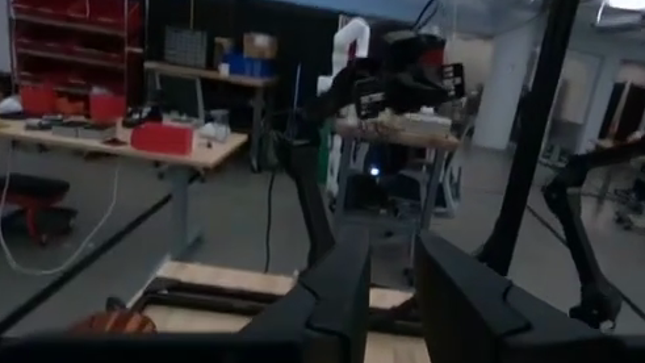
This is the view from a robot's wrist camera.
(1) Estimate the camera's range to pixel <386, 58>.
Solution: It's 0.69 m away.
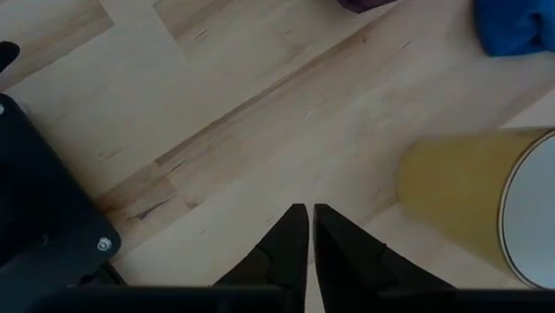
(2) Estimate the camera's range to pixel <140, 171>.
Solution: It's 0.25 m away.
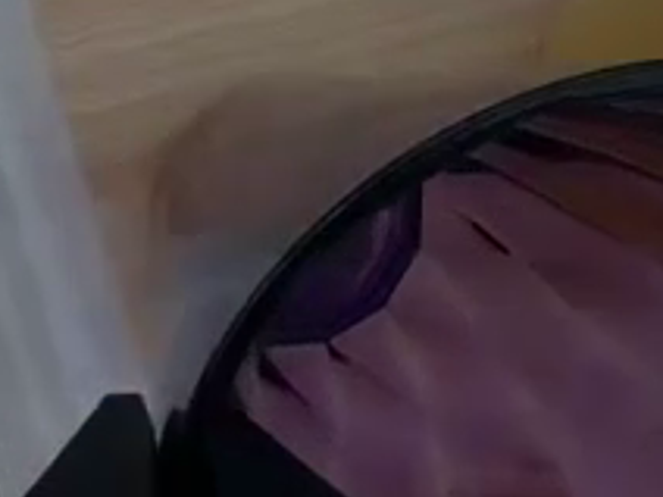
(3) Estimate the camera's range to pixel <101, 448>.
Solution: It's 0.09 m away.
